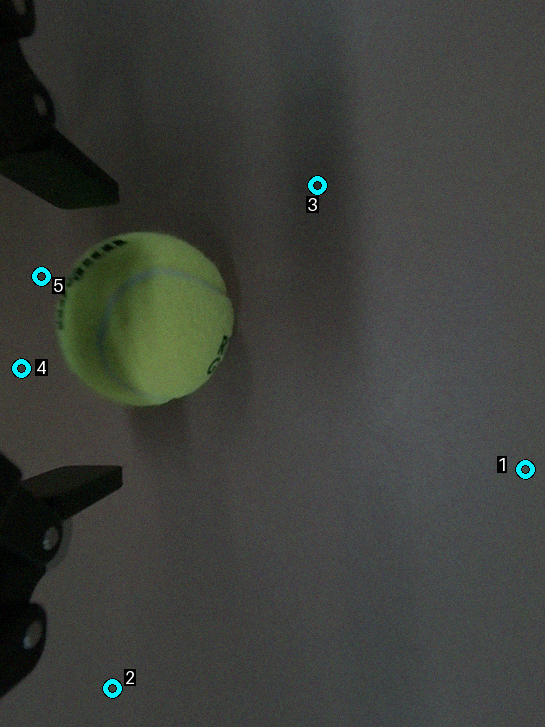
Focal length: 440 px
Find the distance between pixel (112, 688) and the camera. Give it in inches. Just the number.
9.1
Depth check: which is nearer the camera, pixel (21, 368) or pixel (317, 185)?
pixel (317, 185)
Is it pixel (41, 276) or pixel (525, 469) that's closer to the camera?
pixel (525, 469)
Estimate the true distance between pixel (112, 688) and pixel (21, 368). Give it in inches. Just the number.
6.9
